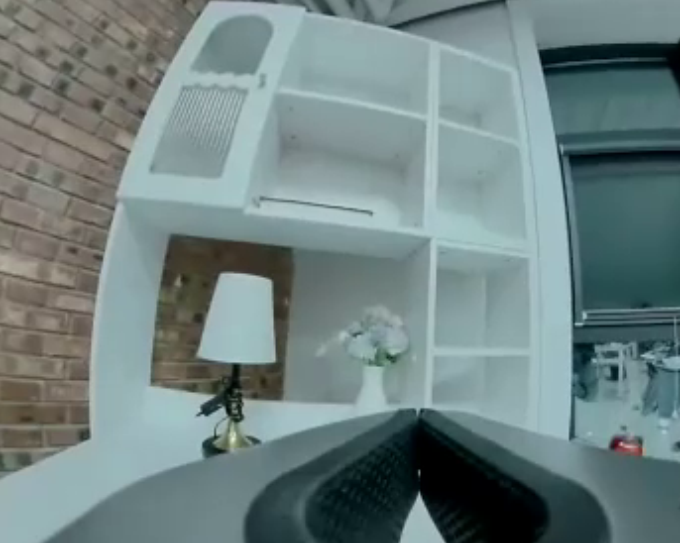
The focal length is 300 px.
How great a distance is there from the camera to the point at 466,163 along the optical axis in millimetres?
845

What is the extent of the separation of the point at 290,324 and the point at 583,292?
1.301 meters

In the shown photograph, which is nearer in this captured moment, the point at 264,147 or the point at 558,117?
the point at 264,147

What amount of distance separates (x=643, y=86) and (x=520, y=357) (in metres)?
1.699

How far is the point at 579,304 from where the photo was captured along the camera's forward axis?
92.1 cm

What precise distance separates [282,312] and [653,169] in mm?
1845

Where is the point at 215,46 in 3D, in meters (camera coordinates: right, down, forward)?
(-0.367, -0.595, 0.699)

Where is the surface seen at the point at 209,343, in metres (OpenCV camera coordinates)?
(-0.260, 0.141, 0.589)

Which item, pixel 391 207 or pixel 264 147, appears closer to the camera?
pixel 264 147

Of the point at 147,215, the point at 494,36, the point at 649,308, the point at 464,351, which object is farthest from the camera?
the point at 494,36

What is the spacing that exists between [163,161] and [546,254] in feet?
3.511

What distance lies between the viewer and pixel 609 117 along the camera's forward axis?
1022 mm

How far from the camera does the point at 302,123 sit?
80.0cm

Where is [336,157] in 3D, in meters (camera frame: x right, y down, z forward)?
(-0.021, -0.356, 0.912)

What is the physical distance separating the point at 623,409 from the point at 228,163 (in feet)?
5.313

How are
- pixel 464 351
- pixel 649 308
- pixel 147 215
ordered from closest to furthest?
pixel 464 351, pixel 147 215, pixel 649 308

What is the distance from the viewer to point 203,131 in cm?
64.9

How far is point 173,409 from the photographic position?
74.6cm

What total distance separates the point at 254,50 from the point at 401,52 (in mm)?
441

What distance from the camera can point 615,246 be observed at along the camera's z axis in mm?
930

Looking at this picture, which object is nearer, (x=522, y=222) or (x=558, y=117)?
(x=522, y=222)

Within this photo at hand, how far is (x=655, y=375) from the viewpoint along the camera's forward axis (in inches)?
30.02

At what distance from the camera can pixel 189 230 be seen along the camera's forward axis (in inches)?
31.83
